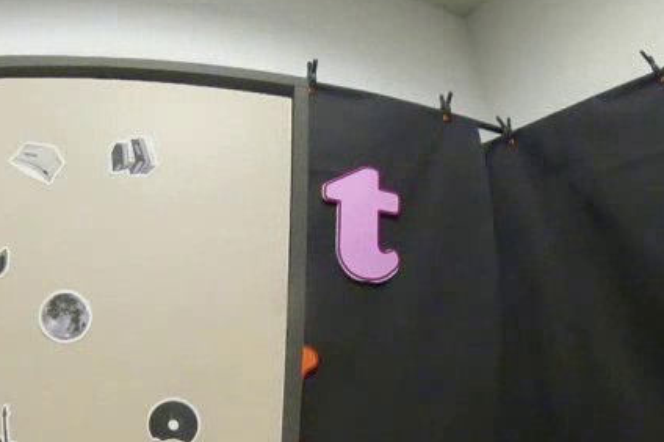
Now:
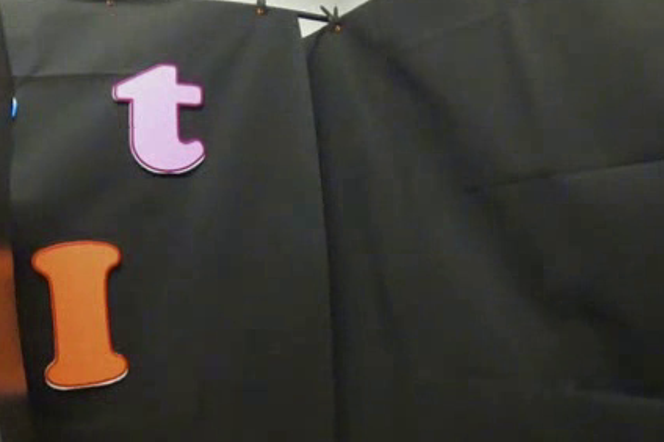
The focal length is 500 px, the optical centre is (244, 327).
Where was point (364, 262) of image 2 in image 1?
[535, 378]
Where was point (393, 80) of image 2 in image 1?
[573, 207]
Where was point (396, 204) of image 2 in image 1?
[571, 326]
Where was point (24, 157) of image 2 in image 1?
hidden
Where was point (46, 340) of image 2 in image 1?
hidden
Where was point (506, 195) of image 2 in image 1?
out of view
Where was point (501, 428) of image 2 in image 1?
out of view
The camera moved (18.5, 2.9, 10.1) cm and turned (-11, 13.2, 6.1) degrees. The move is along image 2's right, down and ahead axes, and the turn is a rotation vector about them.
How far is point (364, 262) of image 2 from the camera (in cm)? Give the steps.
In image 1: (535, 378)
Lens distortion: too large to triangulate
Depth: about 121.6 cm
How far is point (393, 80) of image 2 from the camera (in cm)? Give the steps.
In image 1: (573, 207)
Lens distortion: too large to triangulate
Depth: about 103.2 cm
